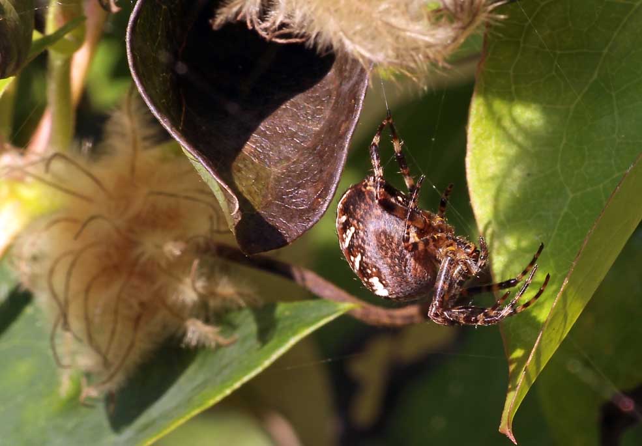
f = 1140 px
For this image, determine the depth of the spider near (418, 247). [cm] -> 11.0 cm.
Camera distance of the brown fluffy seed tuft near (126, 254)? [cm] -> 11.3 cm.
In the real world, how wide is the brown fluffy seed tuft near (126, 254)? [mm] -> 27 mm.
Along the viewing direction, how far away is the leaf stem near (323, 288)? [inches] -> 4.3 in.
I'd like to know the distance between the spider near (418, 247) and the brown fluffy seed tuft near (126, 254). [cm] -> 2.9 cm.
